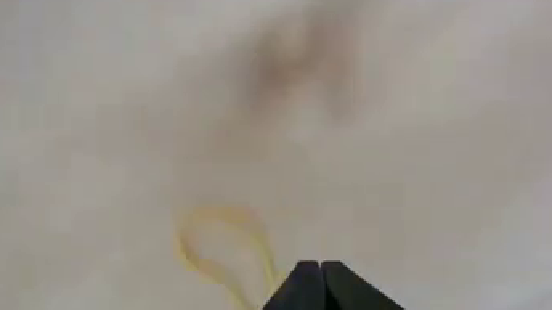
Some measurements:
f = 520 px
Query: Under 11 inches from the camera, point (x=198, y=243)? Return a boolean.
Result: True
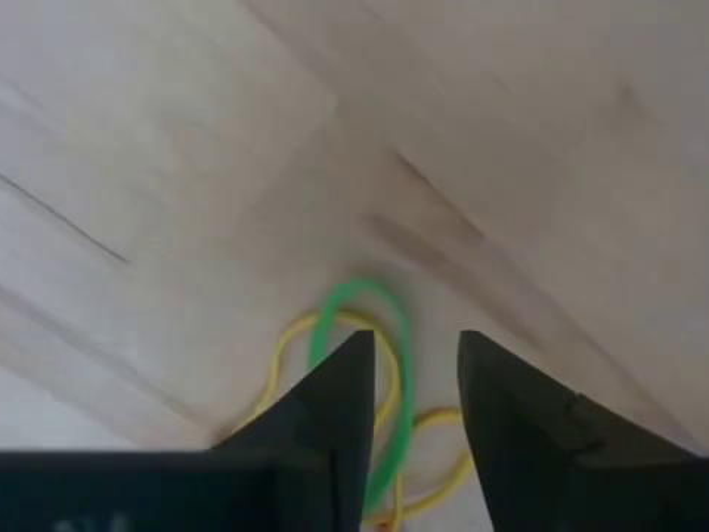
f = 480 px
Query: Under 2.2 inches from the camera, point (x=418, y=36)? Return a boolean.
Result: False
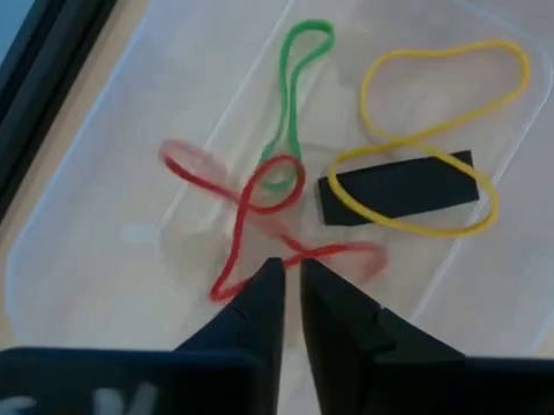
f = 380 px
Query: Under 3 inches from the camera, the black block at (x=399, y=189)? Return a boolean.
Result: False
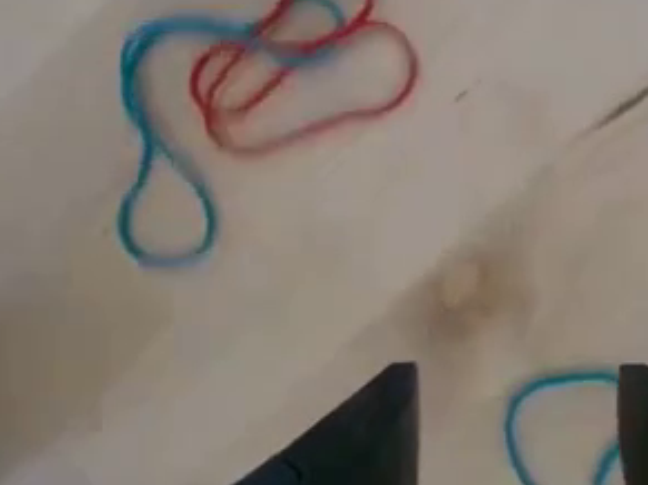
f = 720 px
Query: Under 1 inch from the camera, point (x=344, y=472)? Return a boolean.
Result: False
